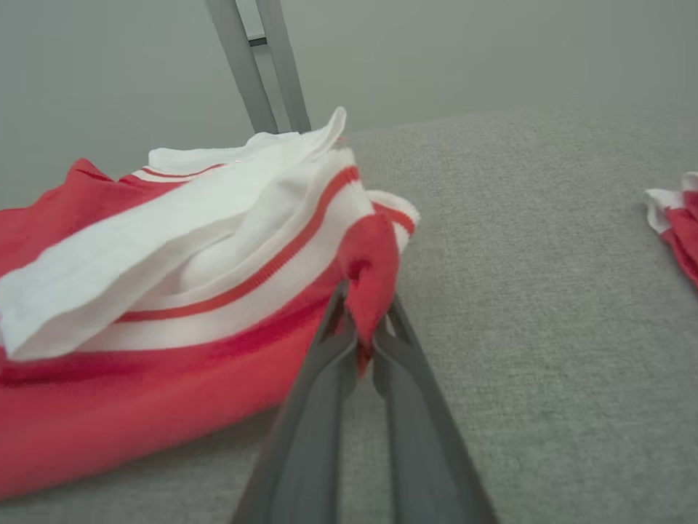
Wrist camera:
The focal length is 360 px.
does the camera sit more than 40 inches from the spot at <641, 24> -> no
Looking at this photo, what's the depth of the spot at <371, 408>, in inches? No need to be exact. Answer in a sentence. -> Looking through the camera, the spot at <371, 408> is about 5 inches away.
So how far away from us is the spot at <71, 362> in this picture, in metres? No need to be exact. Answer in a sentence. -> The distance from the camera to the spot at <71, 362> is 0.13 metres.
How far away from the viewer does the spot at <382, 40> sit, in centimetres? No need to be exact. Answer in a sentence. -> Relative to the camera, the spot at <382, 40> sits at a depth of 50 centimetres.
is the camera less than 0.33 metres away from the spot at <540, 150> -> yes
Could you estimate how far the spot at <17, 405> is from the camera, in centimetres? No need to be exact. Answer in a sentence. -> From where the picture was taken, the spot at <17, 405> is about 13 centimetres away.
